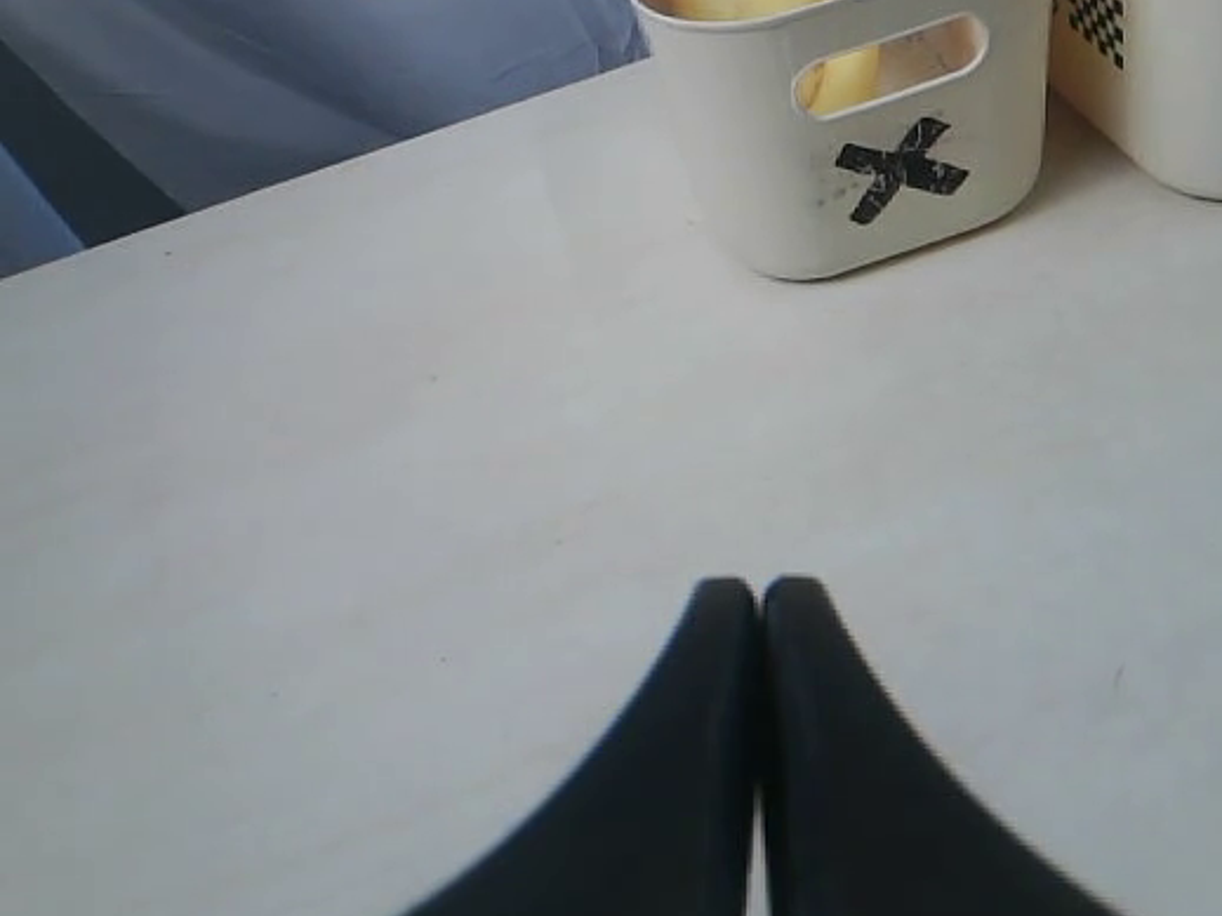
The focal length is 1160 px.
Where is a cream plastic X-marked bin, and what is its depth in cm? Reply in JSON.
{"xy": [808, 196], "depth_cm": 48.9}
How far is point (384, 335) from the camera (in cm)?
56.8
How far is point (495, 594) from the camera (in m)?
0.448
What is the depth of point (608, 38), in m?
0.841
